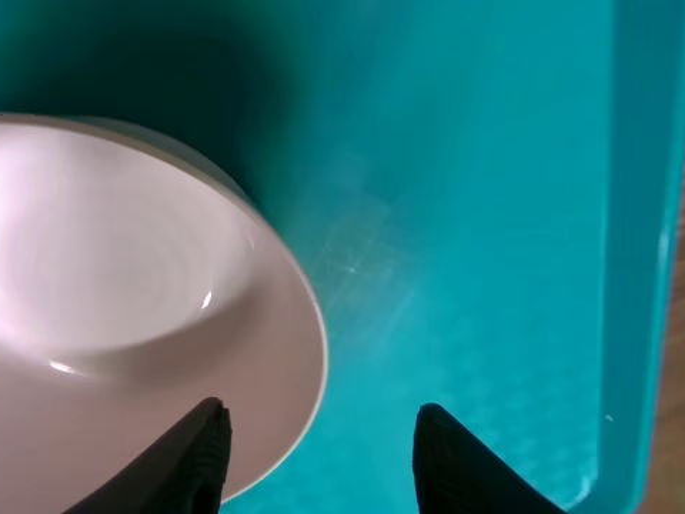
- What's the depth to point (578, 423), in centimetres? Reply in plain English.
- Its depth is about 22.8 cm.
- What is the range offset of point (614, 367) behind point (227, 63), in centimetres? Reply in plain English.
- Just about 8.6 cm.
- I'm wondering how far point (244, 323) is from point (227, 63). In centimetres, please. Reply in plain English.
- I get 7.8 cm.
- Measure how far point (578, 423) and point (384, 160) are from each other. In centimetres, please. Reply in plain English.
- 17.3 cm or so.
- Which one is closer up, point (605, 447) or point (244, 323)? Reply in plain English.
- Point (244, 323) is nearer.
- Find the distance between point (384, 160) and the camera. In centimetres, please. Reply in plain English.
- About 14.2 cm.
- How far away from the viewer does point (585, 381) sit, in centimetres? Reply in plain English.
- Somewhere near 21.3 cm.
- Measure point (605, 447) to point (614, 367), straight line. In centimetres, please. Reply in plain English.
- About 6.1 cm apart.
